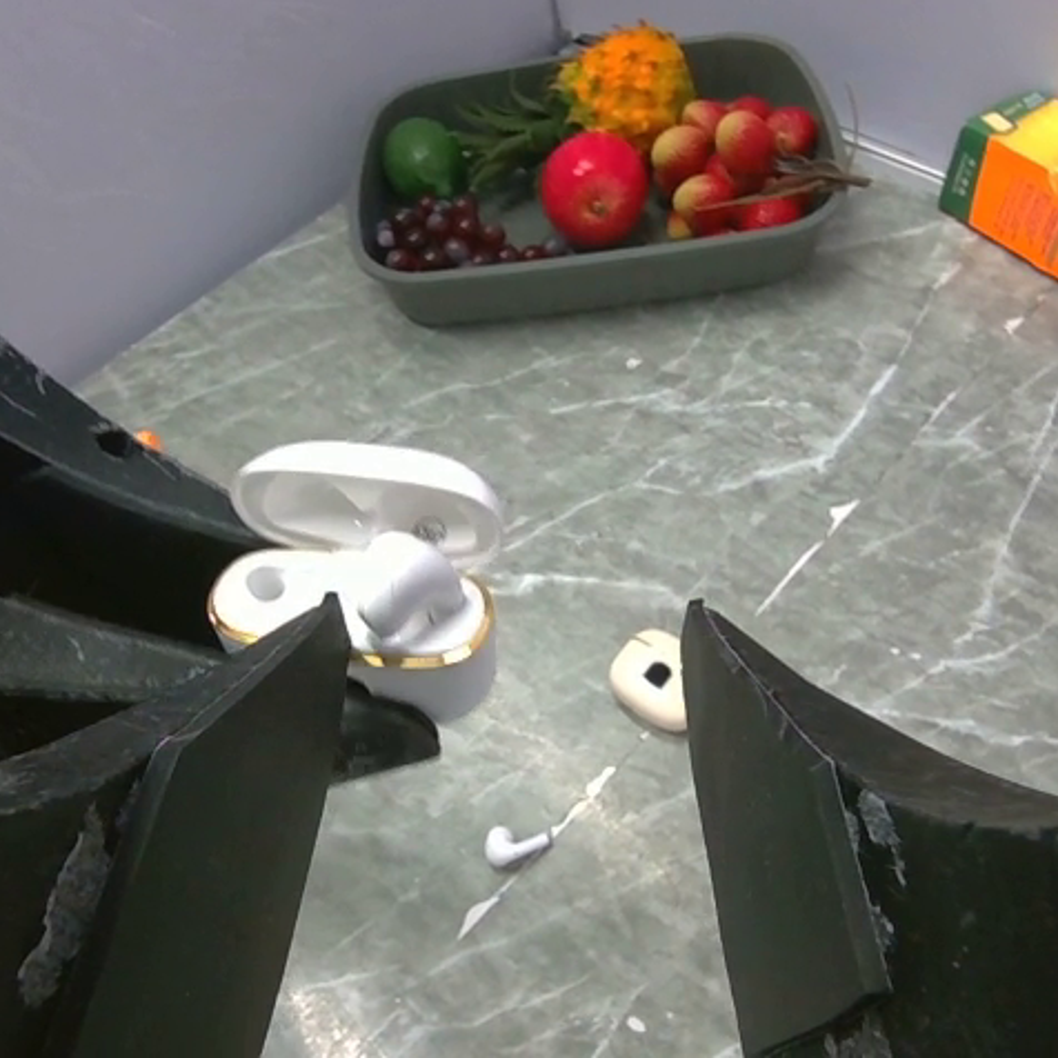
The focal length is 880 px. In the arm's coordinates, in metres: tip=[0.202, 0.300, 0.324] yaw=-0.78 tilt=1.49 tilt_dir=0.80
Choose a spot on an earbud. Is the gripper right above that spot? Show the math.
Earbud: pixel (423, 581)
Where the gripper would land: (640, 948)
Error right in the image ~ -0.015 m
Error up in the image ~ 0.008 m
Image right, in the arm's axes = (cos(yaw), sin(yaw)) = (cos(-0.78), sin(-0.78)) = (0.711, -0.703)
Image up, in the arm's axes = (-sin(yaw), cos(yaw)) = (0.703, 0.711)
Move = error right * image right + error up * image up = -0.015 * (0.711, -0.703) + 0.008 * (0.703, 0.711) = (-0.005, 0.016) m
Target = tip + move = (0.202, 0.300) + (-0.005, 0.016) = (0.197, 0.316) m
Distance to move = sqrt((-0.005)**2 + 0.016**2) = 0.017 m
Lined up (within 0.02 m)? 0.017 < 0.02, so yes
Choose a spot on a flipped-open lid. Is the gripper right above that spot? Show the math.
Flipped-open lid: pixel (325, 496)
Where the gripper would land: (640, 948)
Error right in the image ~ -0.034 m
Error up in the image ~ 0.028 m
Image right, in the arm's axes = (cos(yaw), sin(yaw)) = (cos(-0.78), sin(-0.78)) = (0.711, -0.703)
Image up, in the arm's axes = (-sin(yaw), cos(yaw)) = (0.703, 0.711)
Move = error right * image right + error up * image up = -0.034 * (0.711, -0.703) + 0.028 * (0.703, 0.711) = (-0.004, 0.044) m
Target = tip + move = (0.202, 0.300) + (-0.004, 0.044) = (0.198, 0.344) m
Distance to move = sqrt((-0.004)**2 + 0.044**2) = 0.044 m
Lined up (within 0.02 m)? 0.044 >= 0.02, so no
